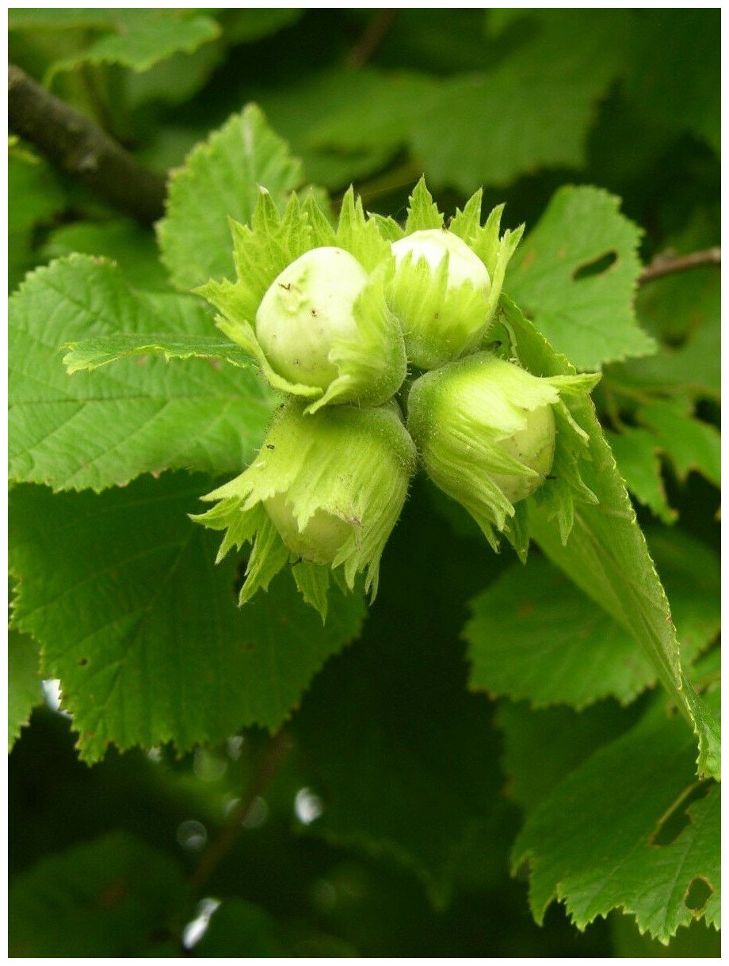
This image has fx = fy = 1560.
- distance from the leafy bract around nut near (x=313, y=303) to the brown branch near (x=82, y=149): 128 mm.
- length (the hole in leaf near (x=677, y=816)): 14 mm.
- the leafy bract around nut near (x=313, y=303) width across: 25 mm.
